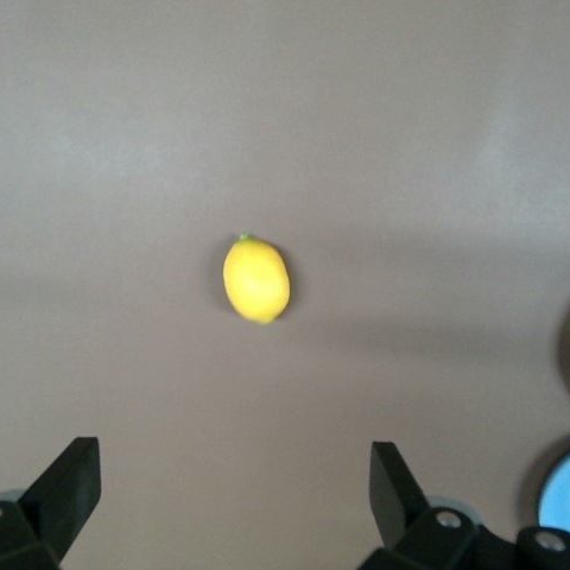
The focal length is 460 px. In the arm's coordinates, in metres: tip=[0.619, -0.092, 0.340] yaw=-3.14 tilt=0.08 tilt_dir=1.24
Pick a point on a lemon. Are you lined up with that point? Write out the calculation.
Lemon: at (257, 284)
Where the gripper would land: (262, 302)
Gap right in the picture ≈ -0.005 m
Gap up in the picture ≈ 0.019 m
Picture right, in the arm's axes = (cos(yaw), sin(yaw)) = (cos(-3.14), sin(-3.14)) = (-1.000, -0.002)
Picture up, in the arm's axes = (-sin(yaw), cos(yaw)) = (0.002, -1.000)
Move = gap right * picture right + gap up * picture up = -0.005 * (-1.000, -0.002) + 0.019 * (0.002, -1.000) = (0.005, -0.019) m
Target = tip + move = (0.619, -0.092) + (0.005, -0.019) = (0.624, -0.111) m
Distance to move = sqrt(0.005^2 + (-0.019)^2) = 0.01965 m
Lined up (within 0.02 m)? 0.01965 < 0.02, so yes
